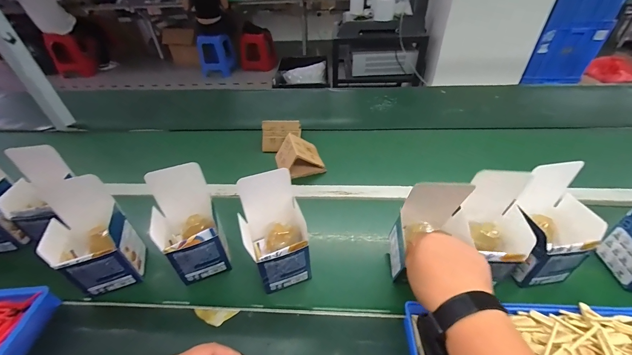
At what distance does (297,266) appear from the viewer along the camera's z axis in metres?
0.428

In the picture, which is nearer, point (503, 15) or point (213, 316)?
point (213, 316)

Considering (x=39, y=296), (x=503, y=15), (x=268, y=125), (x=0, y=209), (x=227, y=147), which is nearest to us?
(x=39, y=296)

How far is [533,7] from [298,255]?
7.747 ft

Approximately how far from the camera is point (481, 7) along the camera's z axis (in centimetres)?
184.9

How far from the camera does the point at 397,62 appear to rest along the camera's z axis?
83.26 inches

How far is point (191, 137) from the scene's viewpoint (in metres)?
0.837

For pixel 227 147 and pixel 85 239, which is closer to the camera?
pixel 85 239

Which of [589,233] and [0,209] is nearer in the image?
[589,233]

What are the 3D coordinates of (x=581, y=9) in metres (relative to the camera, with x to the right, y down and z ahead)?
(1.702, -1.078, 1.757)

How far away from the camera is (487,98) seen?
3.161 feet

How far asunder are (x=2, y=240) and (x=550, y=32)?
2790mm

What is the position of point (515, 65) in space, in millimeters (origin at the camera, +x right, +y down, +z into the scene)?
(1466, -825, 2017)

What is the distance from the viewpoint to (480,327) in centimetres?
24.5

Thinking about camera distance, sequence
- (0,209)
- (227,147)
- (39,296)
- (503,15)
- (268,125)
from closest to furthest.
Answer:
(39,296) → (0,209) → (268,125) → (227,147) → (503,15)

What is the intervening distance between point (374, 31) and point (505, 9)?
86.9 centimetres

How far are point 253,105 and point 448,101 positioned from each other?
0.725m

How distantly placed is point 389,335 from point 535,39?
2380mm

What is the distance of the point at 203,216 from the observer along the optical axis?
0.460 m

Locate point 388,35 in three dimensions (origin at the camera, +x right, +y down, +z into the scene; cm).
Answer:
(52.5, -103.3, 199.6)

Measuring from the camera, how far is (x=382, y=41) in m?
2.034

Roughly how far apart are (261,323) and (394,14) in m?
2.278

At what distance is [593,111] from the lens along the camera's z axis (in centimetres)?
83.0
